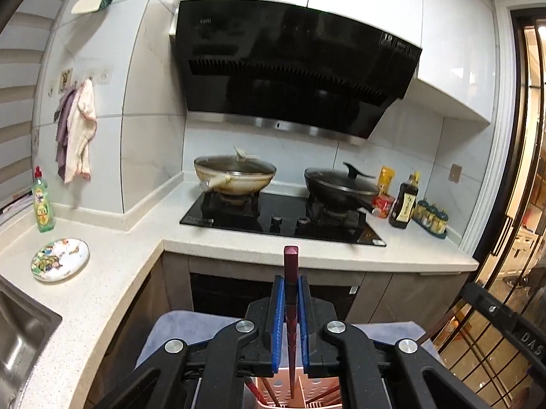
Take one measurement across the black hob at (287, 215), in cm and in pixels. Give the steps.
Real size ≈ 72.0 cm
Edges: (192, 205), (368, 224)
Apparent size = sqrt((368 - 192)^2 + (224 - 205)^2) = 177 px
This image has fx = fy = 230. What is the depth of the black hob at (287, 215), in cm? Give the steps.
Distance from the camera = focal length * real size / apparent size = 230 * 72.0 / 177 = 93.6 cm
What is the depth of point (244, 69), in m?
0.76
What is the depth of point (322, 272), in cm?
73.2
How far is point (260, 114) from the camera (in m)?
0.97
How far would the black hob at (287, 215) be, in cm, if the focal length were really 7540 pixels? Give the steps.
Distance from the camera = focal length * real size / apparent size = 7540 * 72.0 / 177 = 3067.1 cm
